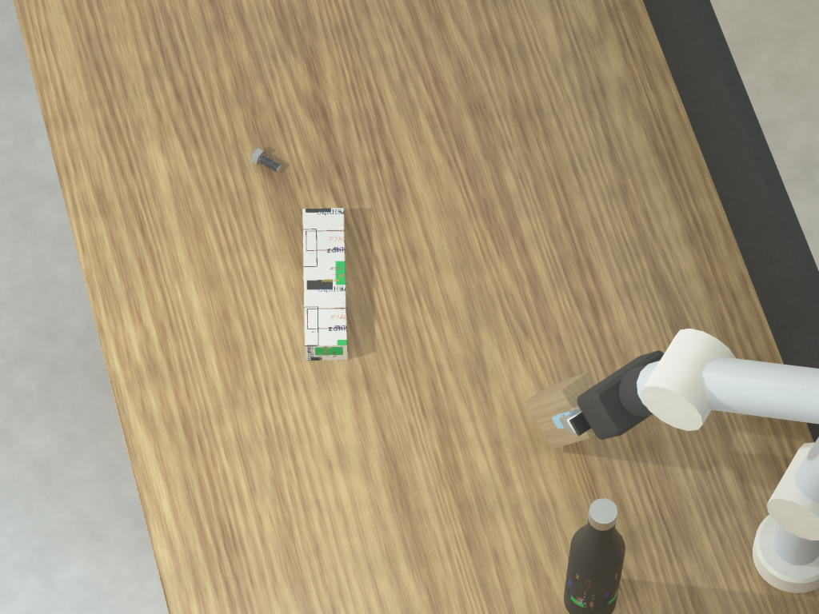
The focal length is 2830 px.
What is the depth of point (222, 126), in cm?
351.4
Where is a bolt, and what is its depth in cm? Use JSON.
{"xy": [265, 161], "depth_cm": 347.4}
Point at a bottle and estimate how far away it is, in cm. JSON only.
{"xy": [595, 563], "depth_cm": 305.8}
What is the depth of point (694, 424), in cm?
293.8
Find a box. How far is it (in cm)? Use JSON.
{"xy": [325, 285], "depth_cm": 336.0}
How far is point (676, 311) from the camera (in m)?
3.388
